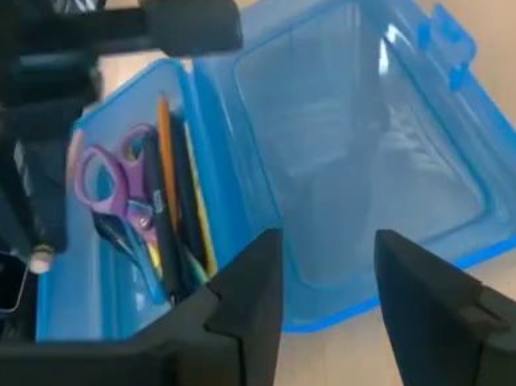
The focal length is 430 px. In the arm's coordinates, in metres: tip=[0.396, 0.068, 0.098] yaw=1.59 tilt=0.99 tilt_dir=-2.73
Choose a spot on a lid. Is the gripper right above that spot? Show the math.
Lid: at (355, 139)
Spot straight below the gripper: (440, 325)
Gap right in the picture ≈ -0.031 m
Gap up in the picture ≈ 0.107 m
Picture right, in the arm's axes = (cos(yaw), sin(yaw)) = (cos(1.59), sin(1.59)) = (-0.019, 1.000)
Picture up, in the arm's axes = (-sin(yaw), cos(yaw)) = (-1.000, -0.019)
Move = gap right · picture right + gap up · picture up = -0.031 · (-0.019, 1.000) + 0.107 · (-1.000, -0.019) = (-0.106, -0.033) m
Target = tip + move = (0.396, 0.068) + (-0.106, -0.033) = (0.290, 0.035) m
Length of the move = √((-0.106)² + (-0.033)²) = 0.111 m
Lined up (within 0.02 m)? 0.111 ≥ 0.02, so no
